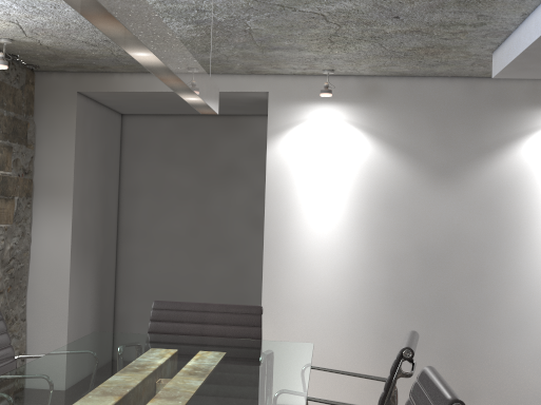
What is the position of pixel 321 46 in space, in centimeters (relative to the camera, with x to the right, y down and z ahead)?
(27, -85, 513)

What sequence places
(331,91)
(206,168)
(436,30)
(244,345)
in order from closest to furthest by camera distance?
(244,345) → (436,30) → (331,91) → (206,168)

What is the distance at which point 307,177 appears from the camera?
6110 millimetres

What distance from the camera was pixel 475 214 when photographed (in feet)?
19.8

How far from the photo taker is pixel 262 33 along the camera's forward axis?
4781mm

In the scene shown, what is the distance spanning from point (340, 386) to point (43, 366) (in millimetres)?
3399

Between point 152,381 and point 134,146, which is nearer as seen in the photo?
point 152,381

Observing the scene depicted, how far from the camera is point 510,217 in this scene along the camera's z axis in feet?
19.8

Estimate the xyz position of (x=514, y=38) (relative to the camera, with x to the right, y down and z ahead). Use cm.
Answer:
(117, -79, 460)

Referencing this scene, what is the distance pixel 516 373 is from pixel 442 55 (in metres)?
2.10

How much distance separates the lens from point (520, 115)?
19.8 feet

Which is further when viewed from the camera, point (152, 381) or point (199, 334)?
point (199, 334)

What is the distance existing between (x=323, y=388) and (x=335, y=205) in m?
1.18

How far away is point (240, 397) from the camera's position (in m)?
2.60

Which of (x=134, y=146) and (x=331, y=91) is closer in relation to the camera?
(x=331, y=91)

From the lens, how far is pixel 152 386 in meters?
2.69

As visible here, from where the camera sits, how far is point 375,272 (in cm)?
607

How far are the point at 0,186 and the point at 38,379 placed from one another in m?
3.06

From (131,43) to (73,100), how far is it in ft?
13.3

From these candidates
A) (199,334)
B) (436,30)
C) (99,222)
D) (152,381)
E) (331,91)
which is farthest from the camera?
(99,222)

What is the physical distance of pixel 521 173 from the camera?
237 inches

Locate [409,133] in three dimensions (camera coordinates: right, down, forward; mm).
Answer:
(888, -444, 6071)

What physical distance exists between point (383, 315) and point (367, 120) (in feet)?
4.12
